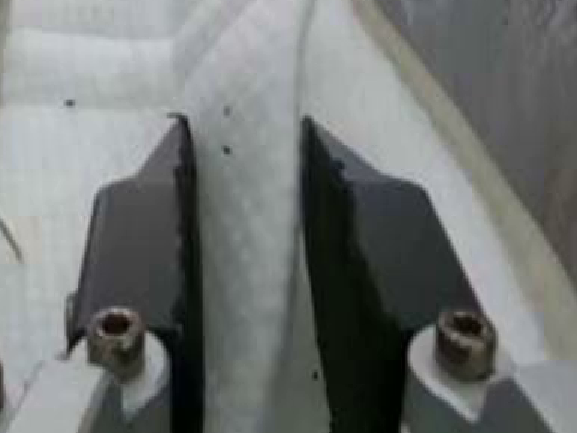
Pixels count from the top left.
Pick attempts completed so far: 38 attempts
How far is point 79,103 from me, looking through this camera in centimeters? Tell me briefly.
Point 79,103 sits about 14.4 cm away.

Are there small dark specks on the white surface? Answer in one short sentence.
Yes, there are a few small dark specks on it.

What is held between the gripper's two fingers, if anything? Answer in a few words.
Nothing, the fingers are apart.

What is the depth value of point 280,181 in centimeters? Tell me briefly.
Close to 12.6 cm.

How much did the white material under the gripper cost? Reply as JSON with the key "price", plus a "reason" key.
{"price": null, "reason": "The price can't be told from the photo."}

The spot at 126,17 is how far from the camera in centimeters? Tell me briefly.
About 15.4 cm from the camera.

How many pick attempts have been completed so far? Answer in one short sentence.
38 attempts have been completed so far.

What's the straight distance from point 177,157 over to the spot at 126,17 in centimeters? Tell me briefly.
4.8 cm

